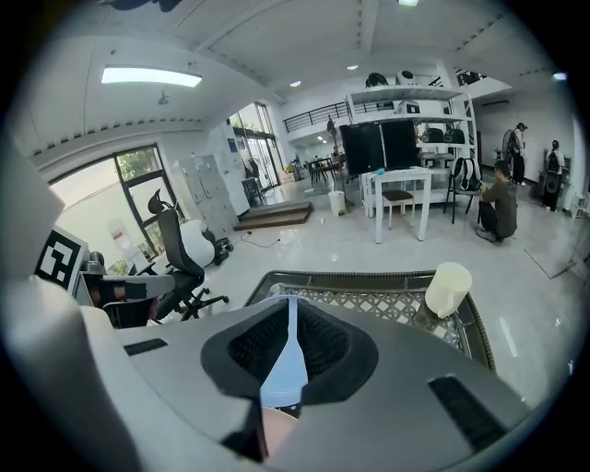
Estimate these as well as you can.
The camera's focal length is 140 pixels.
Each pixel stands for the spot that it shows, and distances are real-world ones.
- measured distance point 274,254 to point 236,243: 1.03 metres
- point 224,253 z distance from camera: 2.05 metres
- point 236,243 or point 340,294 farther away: Point 236,243
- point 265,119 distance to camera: 5.21 metres
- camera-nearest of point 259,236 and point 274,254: Point 274,254
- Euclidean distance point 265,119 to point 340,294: 7.37 metres
